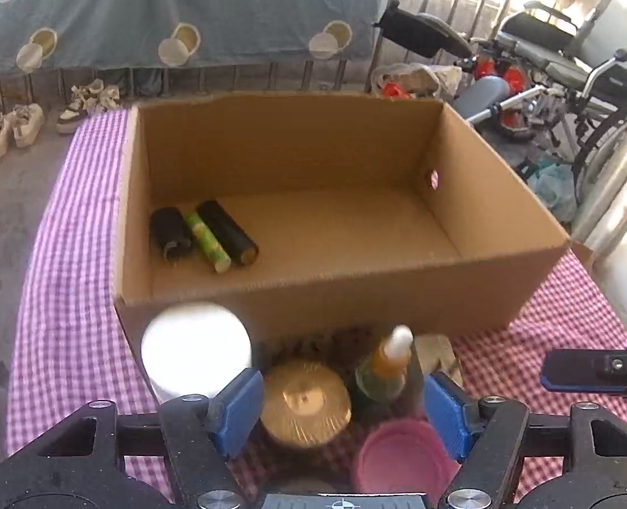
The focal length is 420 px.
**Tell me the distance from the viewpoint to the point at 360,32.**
Estimated at 57 in.

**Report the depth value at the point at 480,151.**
14 in.

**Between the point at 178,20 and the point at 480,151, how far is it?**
roughly 52 in

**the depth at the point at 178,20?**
Estimated at 49 in.

